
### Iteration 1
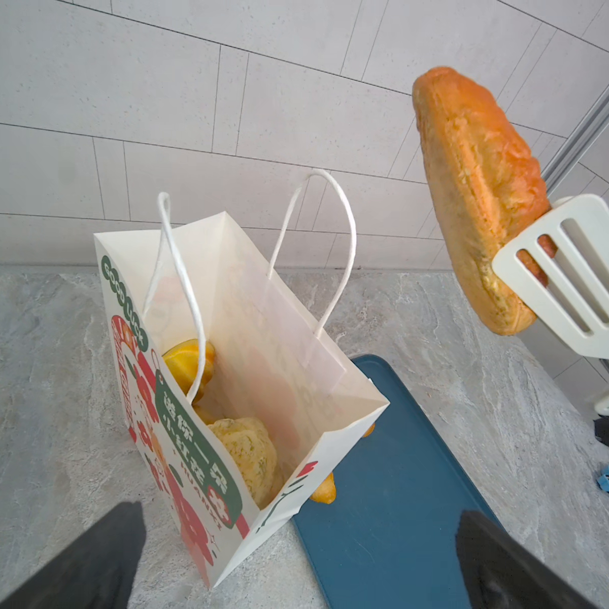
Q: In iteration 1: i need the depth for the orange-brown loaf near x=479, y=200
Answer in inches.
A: 7.0
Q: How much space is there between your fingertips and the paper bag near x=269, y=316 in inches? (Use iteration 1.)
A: 8.7

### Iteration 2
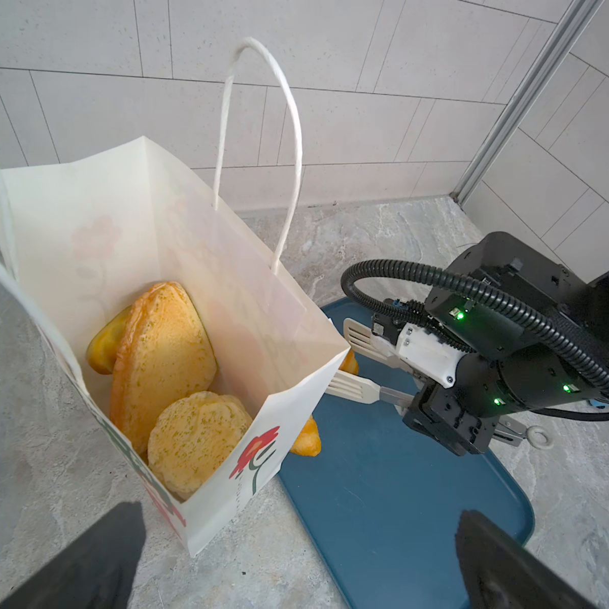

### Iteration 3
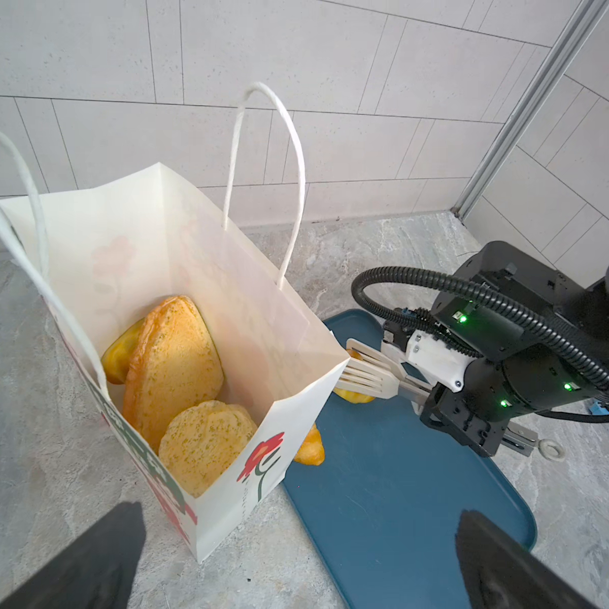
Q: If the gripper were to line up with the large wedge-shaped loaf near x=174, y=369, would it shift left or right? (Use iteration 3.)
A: left
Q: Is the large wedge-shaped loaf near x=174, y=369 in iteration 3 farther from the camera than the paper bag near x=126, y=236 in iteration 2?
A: Yes.

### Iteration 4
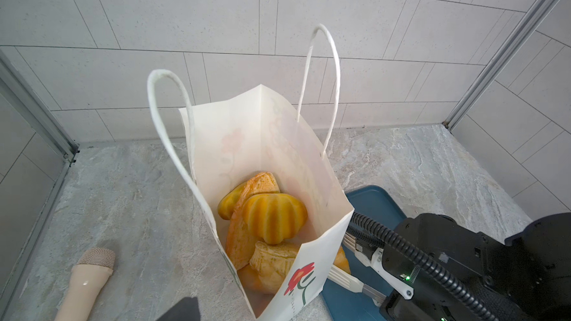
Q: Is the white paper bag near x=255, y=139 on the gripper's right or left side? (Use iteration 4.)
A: left
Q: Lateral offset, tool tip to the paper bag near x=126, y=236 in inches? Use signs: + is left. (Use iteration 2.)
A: +5.6
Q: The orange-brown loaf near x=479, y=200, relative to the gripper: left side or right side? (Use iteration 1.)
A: right
